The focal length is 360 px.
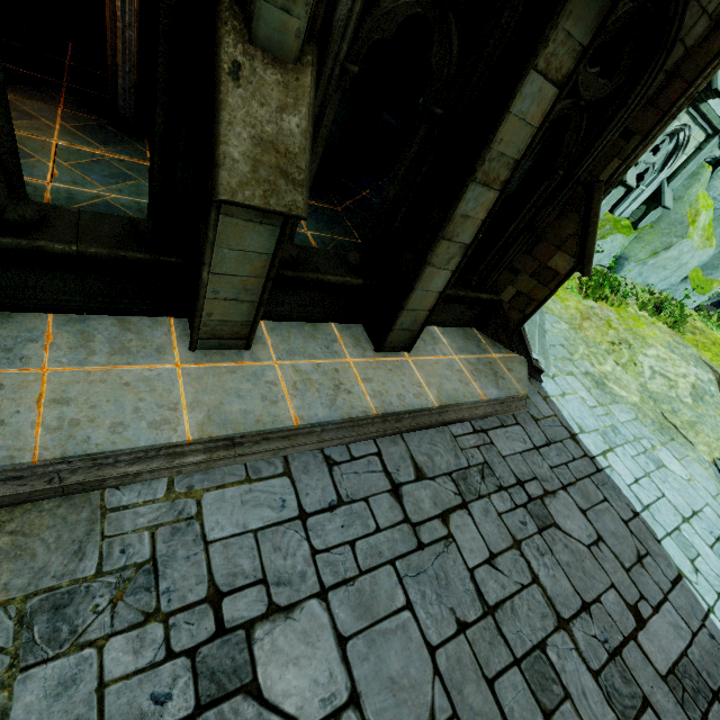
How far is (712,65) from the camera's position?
4488 mm

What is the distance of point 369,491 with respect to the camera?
4.27 m

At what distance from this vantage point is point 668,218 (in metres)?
13.0

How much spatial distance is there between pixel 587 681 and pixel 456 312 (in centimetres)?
538

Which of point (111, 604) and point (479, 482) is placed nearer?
point (111, 604)

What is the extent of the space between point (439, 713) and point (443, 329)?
5.38 meters

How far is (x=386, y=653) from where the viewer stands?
3.25m

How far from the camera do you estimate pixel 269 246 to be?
139 inches

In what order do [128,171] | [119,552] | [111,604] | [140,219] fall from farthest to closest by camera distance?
[128,171] → [140,219] → [119,552] → [111,604]

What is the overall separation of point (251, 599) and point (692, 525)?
7860 millimetres

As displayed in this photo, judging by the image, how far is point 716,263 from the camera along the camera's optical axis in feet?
47.1

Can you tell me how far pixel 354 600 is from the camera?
11.3ft

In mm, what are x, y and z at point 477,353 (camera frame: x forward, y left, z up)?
(6855, -2239, 118)

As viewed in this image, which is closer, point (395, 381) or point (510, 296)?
point (395, 381)

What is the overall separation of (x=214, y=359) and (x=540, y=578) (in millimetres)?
4792

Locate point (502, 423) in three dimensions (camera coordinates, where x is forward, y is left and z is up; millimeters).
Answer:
(6207, -2454, -1096)

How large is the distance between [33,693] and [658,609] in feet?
22.4

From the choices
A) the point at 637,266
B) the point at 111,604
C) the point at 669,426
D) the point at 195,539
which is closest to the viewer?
the point at 111,604

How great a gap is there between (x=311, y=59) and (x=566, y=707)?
6408 mm

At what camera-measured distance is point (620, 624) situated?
4488 mm

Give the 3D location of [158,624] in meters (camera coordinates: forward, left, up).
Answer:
(2.75, 1.54, -2.03)

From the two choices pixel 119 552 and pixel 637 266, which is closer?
pixel 119 552

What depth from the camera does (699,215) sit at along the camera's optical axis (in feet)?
41.9
